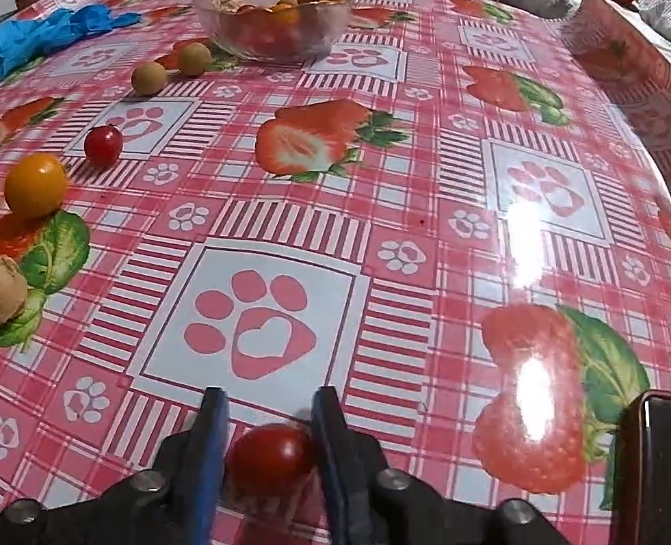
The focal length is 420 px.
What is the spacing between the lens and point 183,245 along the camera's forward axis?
0.17 meters

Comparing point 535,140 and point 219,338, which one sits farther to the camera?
point 535,140

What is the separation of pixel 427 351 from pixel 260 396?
6.1cm

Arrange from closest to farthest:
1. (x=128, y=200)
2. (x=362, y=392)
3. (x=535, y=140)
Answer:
(x=362, y=392) < (x=128, y=200) < (x=535, y=140)

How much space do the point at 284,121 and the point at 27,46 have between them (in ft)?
1.19

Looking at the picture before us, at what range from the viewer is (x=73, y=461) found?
4.36 inches

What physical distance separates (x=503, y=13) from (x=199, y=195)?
492mm

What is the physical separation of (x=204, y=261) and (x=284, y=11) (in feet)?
0.64

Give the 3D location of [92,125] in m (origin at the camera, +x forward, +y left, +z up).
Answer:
(0.241, 0.162, 0.105)

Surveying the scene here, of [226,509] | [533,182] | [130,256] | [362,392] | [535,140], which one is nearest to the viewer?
[226,509]

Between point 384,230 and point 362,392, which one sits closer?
point 362,392

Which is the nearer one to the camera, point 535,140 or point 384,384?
point 384,384

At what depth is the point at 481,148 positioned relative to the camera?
23.0cm

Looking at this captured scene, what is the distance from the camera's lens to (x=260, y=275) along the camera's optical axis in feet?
0.54

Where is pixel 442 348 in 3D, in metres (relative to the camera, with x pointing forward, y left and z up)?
(0.148, -0.039, -0.027)

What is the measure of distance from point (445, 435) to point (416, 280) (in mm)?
63

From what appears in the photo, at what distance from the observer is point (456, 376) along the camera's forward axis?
141mm

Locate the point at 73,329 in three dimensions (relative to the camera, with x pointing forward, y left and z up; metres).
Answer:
(0.143, 0.103, -0.022)

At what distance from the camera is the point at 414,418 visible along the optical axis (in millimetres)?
131

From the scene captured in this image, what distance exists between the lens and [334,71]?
0.935 feet

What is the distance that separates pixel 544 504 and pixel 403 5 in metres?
0.49

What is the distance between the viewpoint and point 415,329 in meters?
0.15

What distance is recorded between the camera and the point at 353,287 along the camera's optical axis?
0.16 metres
